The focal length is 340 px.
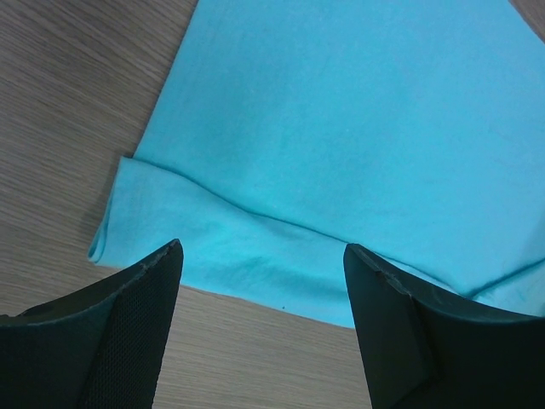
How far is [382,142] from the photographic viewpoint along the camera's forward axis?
298mm

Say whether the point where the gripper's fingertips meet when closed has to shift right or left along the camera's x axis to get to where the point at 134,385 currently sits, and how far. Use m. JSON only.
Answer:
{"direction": "left", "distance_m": 0.036}

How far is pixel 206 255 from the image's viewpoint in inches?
10.61

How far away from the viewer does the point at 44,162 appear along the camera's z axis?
0.700 ft

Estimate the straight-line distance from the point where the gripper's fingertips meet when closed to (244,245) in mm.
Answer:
132

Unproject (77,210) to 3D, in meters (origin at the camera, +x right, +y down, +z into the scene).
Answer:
(-0.135, 0.003, 0.229)

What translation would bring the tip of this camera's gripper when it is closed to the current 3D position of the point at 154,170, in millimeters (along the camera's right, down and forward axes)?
(-80, -43, 85)

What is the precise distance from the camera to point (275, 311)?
31.3 centimetres

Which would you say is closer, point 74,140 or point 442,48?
point 74,140

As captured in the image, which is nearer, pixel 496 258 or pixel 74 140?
pixel 74 140

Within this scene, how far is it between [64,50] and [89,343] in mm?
199

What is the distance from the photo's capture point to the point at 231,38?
0.23 meters

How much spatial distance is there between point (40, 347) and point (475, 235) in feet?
1.38

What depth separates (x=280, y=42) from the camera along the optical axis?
0.24m

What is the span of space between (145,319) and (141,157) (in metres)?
0.16

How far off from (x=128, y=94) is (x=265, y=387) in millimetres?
296

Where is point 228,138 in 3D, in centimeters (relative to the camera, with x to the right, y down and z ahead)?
(-3.3, -5.1, 25.0)

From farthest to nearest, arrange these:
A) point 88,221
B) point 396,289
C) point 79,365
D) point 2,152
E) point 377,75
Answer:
1. point 377,75
2. point 88,221
3. point 2,152
4. point 396,289
5. point 79,365

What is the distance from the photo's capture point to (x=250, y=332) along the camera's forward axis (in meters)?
0.31

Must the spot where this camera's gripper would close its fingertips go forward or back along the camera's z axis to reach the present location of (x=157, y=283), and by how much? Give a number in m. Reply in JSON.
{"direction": "back", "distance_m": 0.036}

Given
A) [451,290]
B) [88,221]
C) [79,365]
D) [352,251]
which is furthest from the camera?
[451,290]

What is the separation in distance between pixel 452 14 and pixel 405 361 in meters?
0.31

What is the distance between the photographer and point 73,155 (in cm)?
21.8

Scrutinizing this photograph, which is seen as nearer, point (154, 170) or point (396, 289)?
point (396, 289)

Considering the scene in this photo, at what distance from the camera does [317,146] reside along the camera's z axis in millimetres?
277

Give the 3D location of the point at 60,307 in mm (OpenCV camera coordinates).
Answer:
(-49, 23, 76)

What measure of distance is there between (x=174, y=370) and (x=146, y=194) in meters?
0.16
